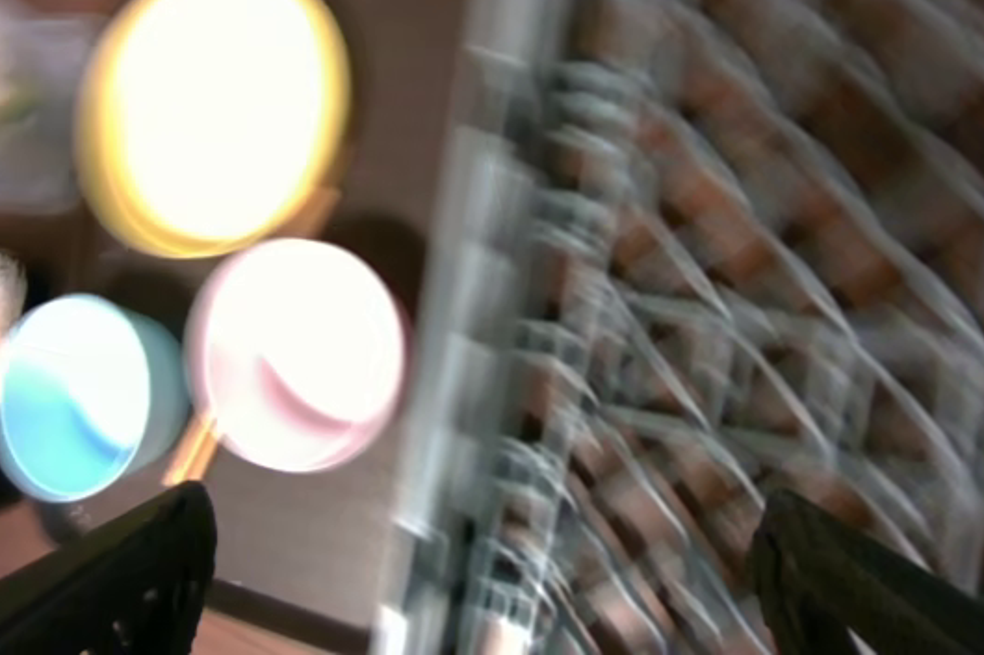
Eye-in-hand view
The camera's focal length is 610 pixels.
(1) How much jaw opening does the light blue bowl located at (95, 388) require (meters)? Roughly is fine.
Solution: About 0.12 meters.
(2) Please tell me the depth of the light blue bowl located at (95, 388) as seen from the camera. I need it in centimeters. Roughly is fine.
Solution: I'd say 40 centimeters.
